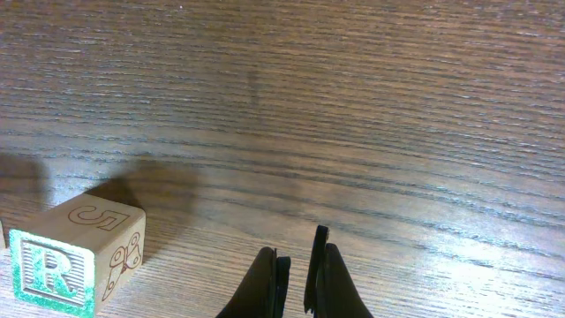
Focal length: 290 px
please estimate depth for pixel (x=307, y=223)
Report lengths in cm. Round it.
11 centimetres
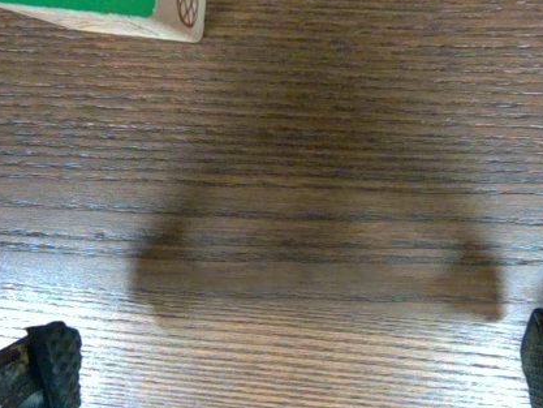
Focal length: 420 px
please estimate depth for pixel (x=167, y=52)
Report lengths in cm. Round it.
10 centimetres
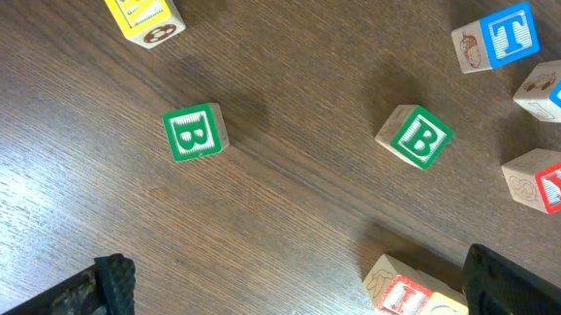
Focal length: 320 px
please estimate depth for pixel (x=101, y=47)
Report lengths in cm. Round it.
21 centimetres
